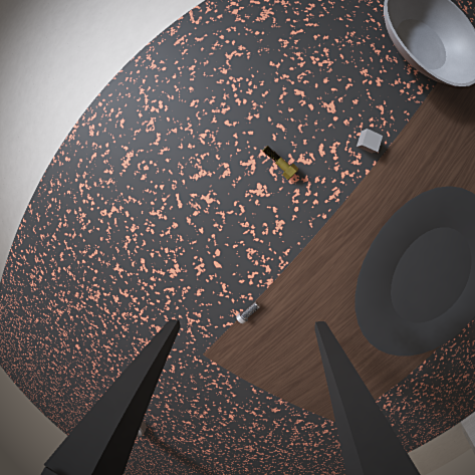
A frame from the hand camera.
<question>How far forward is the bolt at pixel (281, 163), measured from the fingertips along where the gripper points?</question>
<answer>about 12.1 cm</answer>
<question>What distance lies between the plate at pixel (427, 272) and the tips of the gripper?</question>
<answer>about 22.7 cm</answer>
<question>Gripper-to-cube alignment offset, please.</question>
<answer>10.1 cm right, 10.0 cm up</answer>
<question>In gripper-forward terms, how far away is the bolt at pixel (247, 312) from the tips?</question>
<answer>about 11.9 cm</answer>
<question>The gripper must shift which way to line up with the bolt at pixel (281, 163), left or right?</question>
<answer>right</answer>
